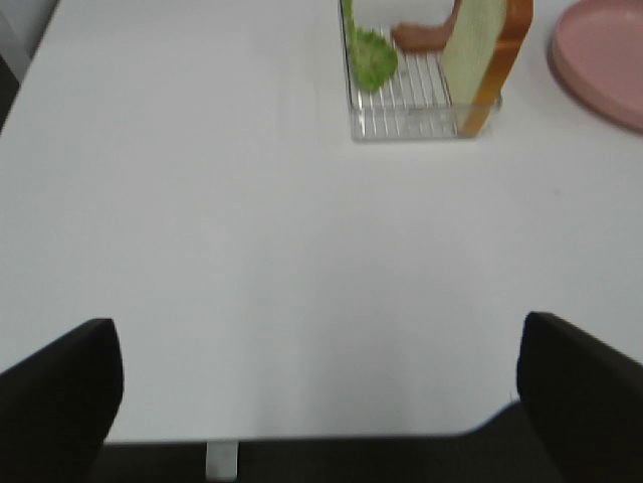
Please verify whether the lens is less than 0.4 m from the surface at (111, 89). Nope
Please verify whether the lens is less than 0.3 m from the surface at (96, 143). Nope
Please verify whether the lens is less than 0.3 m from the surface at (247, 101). Nope
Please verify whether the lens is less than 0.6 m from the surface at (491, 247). Yep
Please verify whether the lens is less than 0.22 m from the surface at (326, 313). Nope
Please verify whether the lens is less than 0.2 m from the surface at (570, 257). Nope
